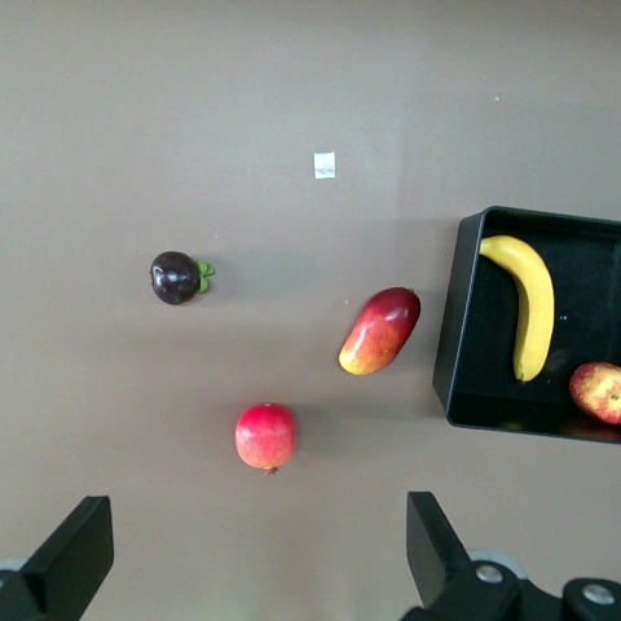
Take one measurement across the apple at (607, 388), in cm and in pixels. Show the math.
Actual span ≈ 6.6 cm
Edges: (593, 416), (618, 367)
Span in the image = √((618 − 593)² + (416 − 367)²) = 55 px
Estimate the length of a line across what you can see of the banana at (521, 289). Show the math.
Actual span ≈ 16.5 cm
Edges: (506, 235), (543, 363)
Span in the image = √((543 − 506)² + (363 − 235)²) = 133 px
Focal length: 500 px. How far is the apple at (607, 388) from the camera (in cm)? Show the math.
Depth = focal length × actual span ÷ span in the image = 500 × 6.6 ÷ 55 = 60.0 cm
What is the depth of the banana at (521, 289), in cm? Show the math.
Depth = focal length × actual span ÷ span in the image = 500 × 16.5 ÷ 133 = 62.0 cm
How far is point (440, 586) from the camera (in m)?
0.115
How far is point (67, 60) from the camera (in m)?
0.580
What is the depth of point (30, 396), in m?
0.654
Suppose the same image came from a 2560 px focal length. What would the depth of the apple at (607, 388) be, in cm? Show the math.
Depth = focal length × actual span ÷ span in the image = 2560 × 6.6 ÷ 55 = 307.2 cm
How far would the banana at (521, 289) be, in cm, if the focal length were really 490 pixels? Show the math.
Depth = focal length × actual span ÷ span in the image = 490 × 16.5 ÷ 133 = 60.8 cm
